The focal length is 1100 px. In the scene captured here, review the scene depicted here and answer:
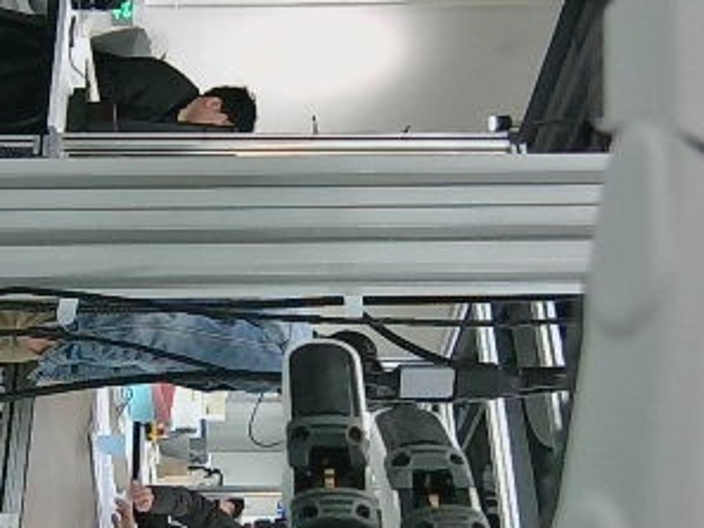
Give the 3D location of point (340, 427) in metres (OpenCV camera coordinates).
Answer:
(-0.002, 0.034, 0.230)

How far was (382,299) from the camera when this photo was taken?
1.777 ft

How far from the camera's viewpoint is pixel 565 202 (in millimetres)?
514

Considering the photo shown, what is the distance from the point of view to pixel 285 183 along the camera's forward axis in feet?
1.676

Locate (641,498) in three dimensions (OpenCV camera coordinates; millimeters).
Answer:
(19, 15, 74)

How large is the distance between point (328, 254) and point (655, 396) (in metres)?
0.422

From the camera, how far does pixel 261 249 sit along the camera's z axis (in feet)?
1.615

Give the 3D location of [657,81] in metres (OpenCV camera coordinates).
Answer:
(0.021, -0.012, 0.080)

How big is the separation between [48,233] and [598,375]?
1.426 ft

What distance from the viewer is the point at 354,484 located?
0.703 ft

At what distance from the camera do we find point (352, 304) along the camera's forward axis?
1.726ft

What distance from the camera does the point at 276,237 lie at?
0.498 meters

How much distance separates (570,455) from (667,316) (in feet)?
0.042

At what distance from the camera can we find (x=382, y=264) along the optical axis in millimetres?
498

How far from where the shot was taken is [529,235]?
51.0 centimetres

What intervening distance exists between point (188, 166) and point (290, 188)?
49 millimetres

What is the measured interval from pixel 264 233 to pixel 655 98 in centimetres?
42.1
